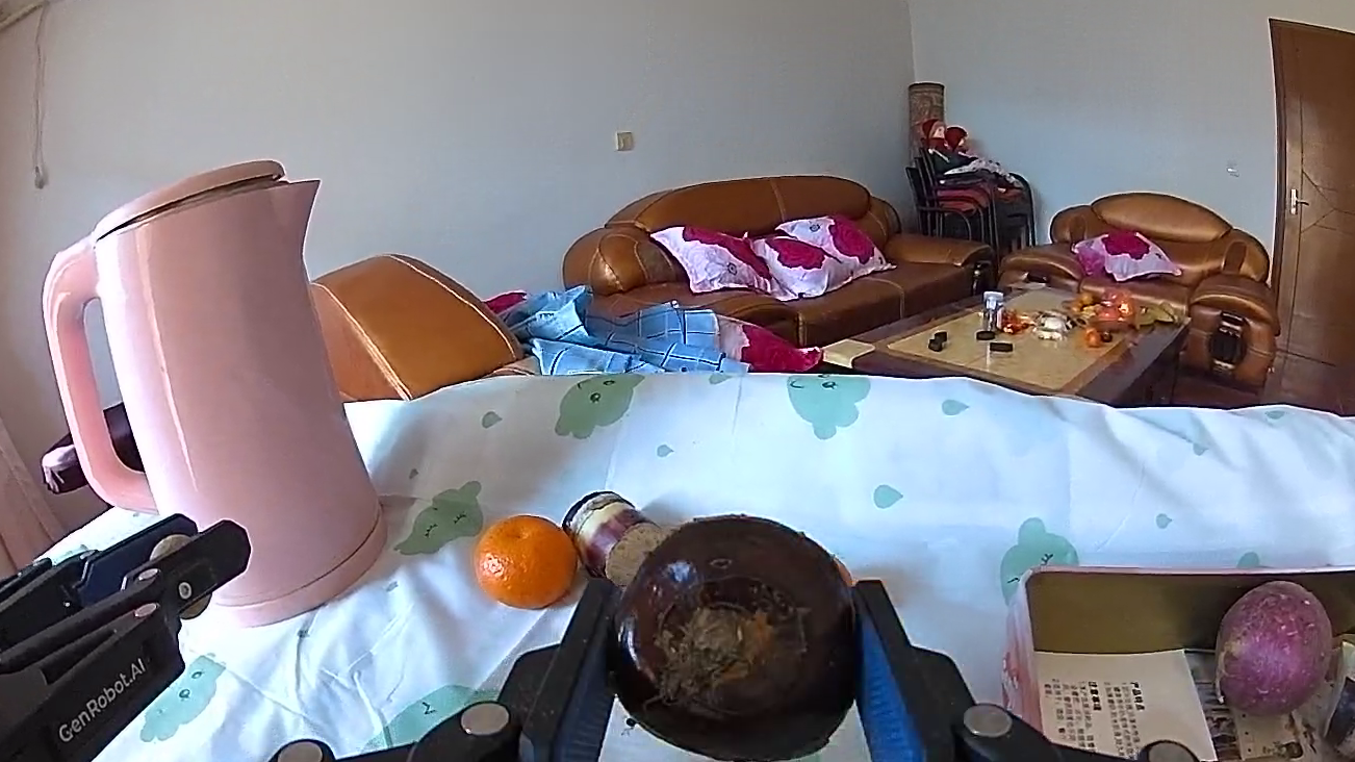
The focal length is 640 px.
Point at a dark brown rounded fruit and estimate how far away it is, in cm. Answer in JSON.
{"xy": [736, 657], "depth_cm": 9.3}
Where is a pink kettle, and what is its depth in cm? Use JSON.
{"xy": [193, 271], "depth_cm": 21.0}
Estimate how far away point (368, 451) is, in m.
0.389
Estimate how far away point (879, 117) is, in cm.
383.2
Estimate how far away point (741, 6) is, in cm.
290.7
